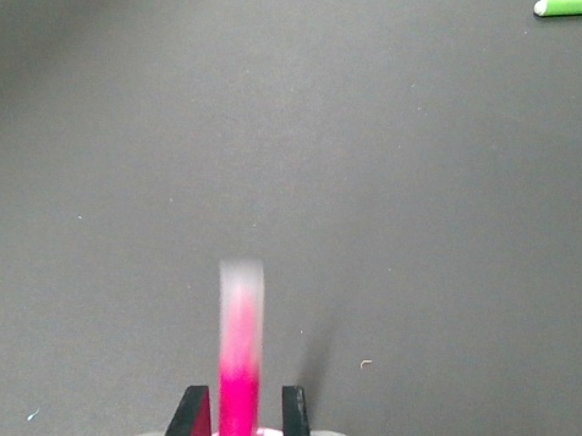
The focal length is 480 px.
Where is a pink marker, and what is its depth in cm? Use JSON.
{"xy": [239, 420], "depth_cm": 15.1}
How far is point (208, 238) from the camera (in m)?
0.340
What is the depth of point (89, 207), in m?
0.346
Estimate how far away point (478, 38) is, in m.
0.474
